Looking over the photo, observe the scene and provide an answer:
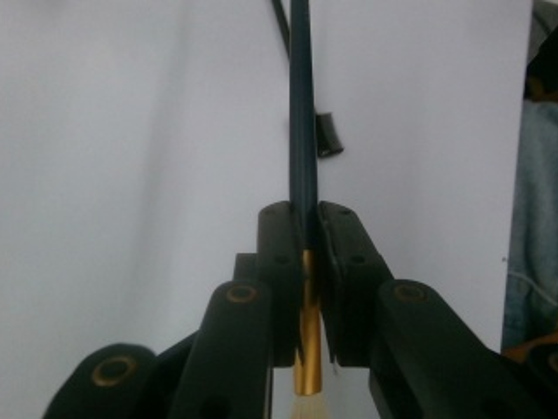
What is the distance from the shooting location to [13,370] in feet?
0.533

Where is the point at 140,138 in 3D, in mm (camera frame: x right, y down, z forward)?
(-72, -37, 193)

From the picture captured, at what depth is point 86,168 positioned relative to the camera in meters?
0.186

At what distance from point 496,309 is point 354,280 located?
6.74 inches

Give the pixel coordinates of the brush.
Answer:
(302, 131)

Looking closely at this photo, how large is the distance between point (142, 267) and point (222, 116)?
0.089 metres

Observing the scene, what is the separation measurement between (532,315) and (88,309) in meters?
0.291

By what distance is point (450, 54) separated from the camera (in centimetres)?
23.1

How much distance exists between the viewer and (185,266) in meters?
0.183

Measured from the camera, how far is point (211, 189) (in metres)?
0.193

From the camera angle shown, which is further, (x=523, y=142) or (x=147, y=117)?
(x=523, y=142)

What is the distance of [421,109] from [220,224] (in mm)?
133

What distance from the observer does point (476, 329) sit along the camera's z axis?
19.6cm

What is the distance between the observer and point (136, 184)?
188 millimetres

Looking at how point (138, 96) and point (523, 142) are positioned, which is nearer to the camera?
point (138, 96)

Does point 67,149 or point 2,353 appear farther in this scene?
point 67,149

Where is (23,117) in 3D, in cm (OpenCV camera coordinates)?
(-13.0, -4.7, 18.7)

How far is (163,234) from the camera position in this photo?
184 millimetres
